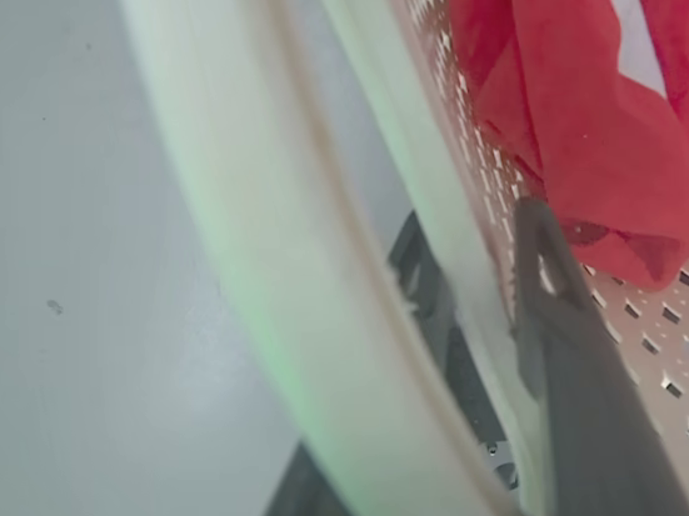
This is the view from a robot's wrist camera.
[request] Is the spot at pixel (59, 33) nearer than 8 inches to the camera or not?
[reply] Nope.
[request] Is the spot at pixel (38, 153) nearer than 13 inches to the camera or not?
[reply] Nope.
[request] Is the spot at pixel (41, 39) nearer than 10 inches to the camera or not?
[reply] Nope.
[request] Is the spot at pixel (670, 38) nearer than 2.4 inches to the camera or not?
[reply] Nope.
